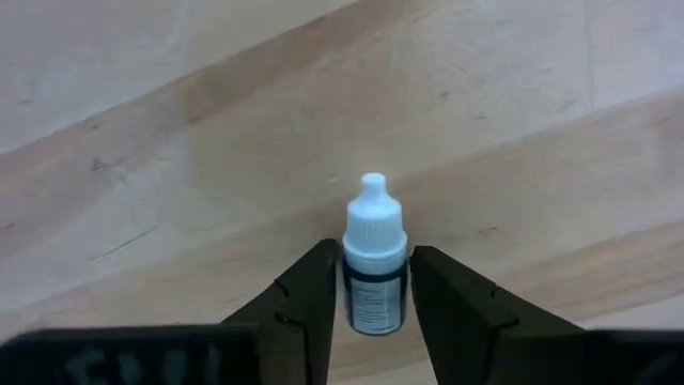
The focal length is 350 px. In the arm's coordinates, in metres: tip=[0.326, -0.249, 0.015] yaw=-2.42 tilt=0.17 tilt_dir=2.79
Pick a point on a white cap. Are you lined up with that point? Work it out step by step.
White cap: pixel (373, 218)
Going straight down, the gripper lands at: (377, 256)
Error right in the picture ≈ -0.003 m
Error up in the picture ≈ 0.021 m
Picture right, in the arm's axes = (cos(yaw), sin(yaw)) = (cos(-2.42), sin(-2.42)) = (-0.751, -0.661)
Picture up, in the arm's axes = (-sin(yaw), cos(yaw)) = (0.661, -0.751)
Move = error right · picture right + error up · picture up = -0.003 · (-0.751, -0.661) + 0.021 · (0.661, -0.751) = (0.016, -0.014) m
Goal = tip + move = (0.326, -0.249) + (0.016, -0.014) = (0.342, -0.263) m
Distance to move = √(0.016² + (-0.014)²) = 0.021 m
Lined up (within 0.02 m)? 0.021 ≥ 0.02, so no
